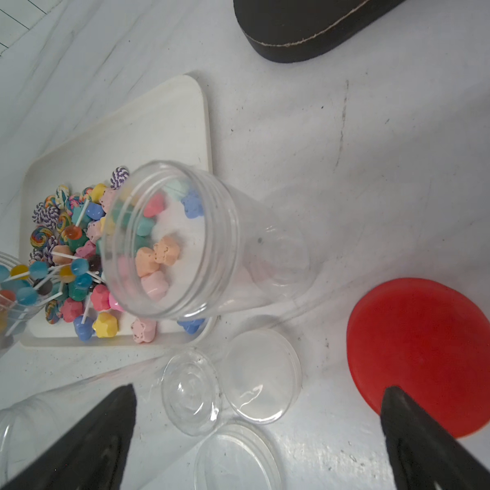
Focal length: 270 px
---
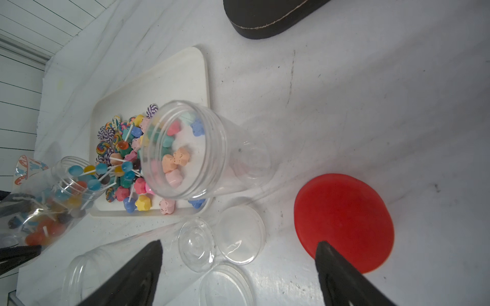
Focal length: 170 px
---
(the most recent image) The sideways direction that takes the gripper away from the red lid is left.
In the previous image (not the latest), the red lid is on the right.
